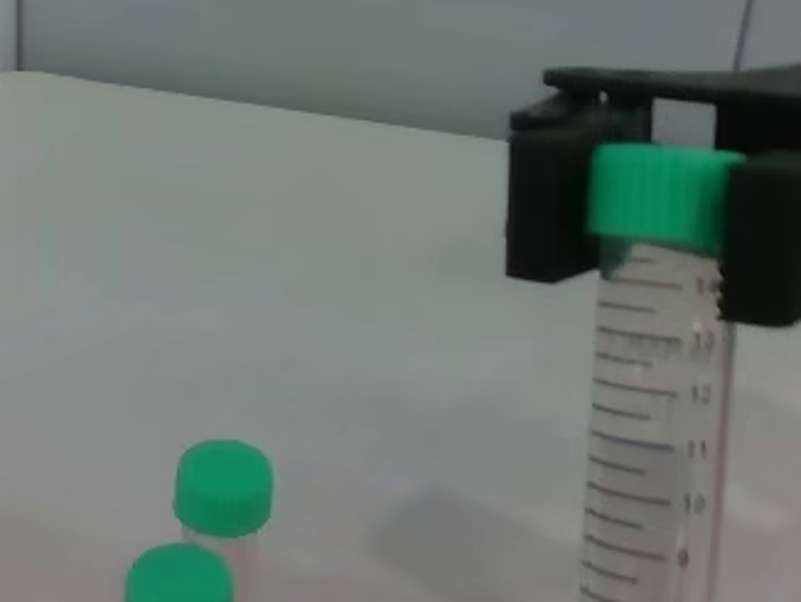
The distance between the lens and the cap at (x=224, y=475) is 12.4 inches.
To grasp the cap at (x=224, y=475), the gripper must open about 0.8 inches.
